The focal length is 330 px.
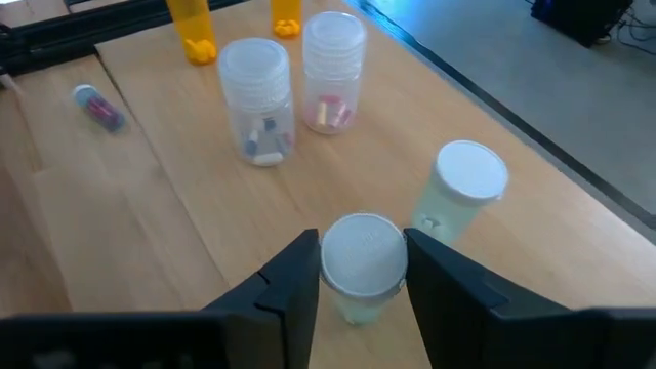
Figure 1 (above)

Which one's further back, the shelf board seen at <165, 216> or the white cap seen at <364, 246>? the shelf board
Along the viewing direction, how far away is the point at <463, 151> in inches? 4.9 inches
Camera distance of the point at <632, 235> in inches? 7.2 inches
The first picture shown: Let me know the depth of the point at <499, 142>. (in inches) 8.4 inches
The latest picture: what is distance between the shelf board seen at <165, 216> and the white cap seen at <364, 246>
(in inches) 11.3 inches
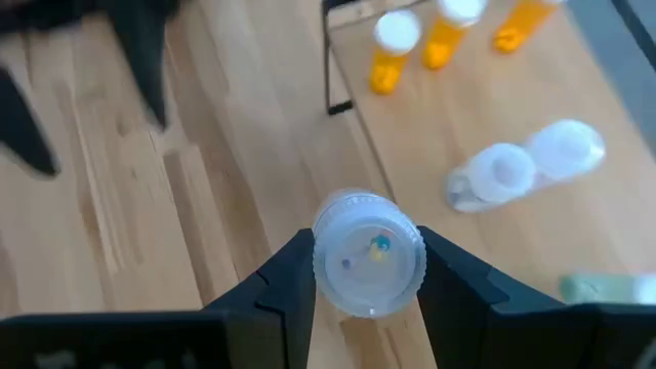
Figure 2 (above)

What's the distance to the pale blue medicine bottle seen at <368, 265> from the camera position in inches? 3.7 inches
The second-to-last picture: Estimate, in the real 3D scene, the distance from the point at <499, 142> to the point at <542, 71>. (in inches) 84.2 inches
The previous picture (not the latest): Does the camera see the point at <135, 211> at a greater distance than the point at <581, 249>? yes
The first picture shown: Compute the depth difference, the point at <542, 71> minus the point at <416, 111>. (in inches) 67.0 inches
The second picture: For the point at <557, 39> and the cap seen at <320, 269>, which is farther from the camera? the point at <557, 39>
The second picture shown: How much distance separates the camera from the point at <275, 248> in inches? 14.7 inches
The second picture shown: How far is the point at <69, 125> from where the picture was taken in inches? 15.7 inches
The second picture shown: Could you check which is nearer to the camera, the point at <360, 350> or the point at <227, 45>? the point at <360, 350>
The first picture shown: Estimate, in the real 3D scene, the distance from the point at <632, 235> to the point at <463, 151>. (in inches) 5.4 inches
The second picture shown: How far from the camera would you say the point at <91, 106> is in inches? 16.0 inches
